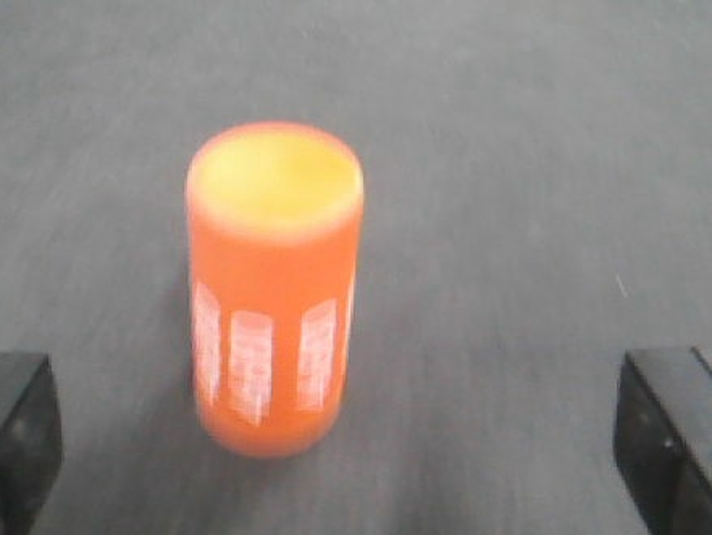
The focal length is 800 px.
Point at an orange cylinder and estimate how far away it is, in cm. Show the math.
Location: (273, 189)
Opposite edges: (191, 290), (352, 290)
Size in the image = 352 - 191 = 161 px
True size ~ 4.0 cm
Distance from the camera = focal length * true size / size in the image = 800 * 4.0 / 161 = 19.9 cm
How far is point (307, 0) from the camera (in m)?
0.449
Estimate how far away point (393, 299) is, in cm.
27.5
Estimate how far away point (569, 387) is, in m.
0.254
